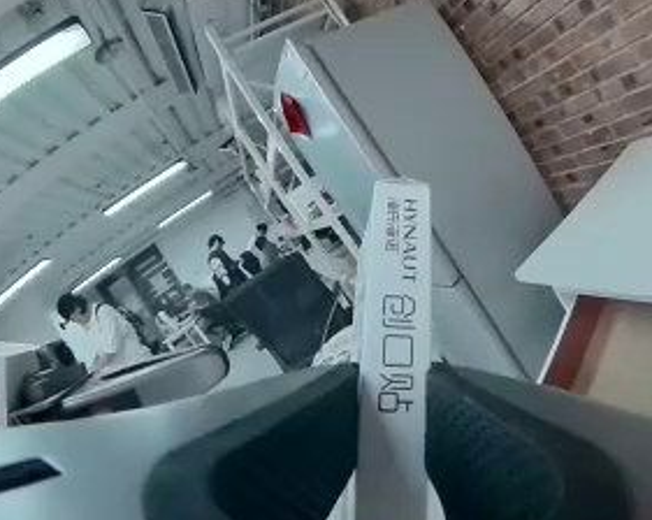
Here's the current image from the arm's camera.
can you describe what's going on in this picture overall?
a gripper with dark pads is holding a slim white box with printed writing on it, inside a big indoor workspace. there's a tall pale appliance that looks like a fridge nearby, plus a brick-patterned wall and an open drawer on the right. several people are in the background under long ceiling lights.
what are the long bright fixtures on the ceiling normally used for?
they're used to light up the room.
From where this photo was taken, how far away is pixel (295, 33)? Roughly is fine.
1.51 m
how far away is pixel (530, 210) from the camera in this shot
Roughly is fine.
1.06 m
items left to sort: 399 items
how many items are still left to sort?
there are 399 items left to sort.
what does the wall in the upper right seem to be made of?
brick, or something patterned like it
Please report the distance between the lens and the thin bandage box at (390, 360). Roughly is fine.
0.11 m
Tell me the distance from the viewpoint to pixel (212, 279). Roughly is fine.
5.06 m
